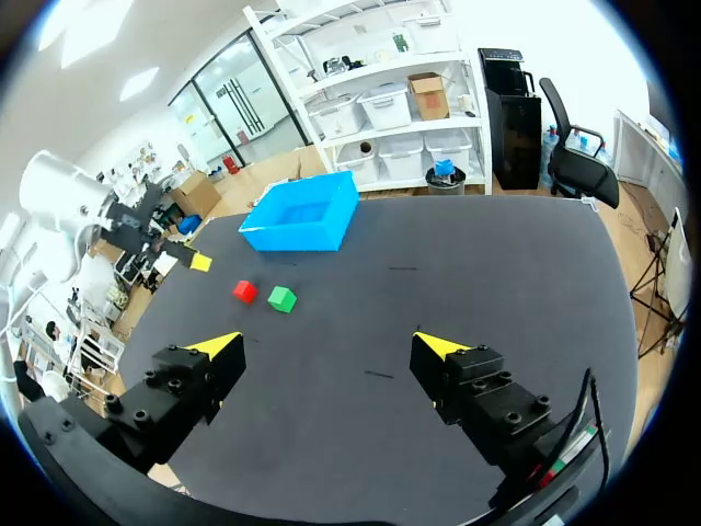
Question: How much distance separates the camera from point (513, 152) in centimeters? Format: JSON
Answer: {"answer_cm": 109.8}

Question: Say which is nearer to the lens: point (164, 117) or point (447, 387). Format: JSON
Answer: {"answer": "point (447, 387)"}

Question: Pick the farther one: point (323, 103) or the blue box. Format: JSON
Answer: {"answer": "point (323, 103)"}

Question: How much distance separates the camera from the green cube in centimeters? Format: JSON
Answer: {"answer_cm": 35.1}

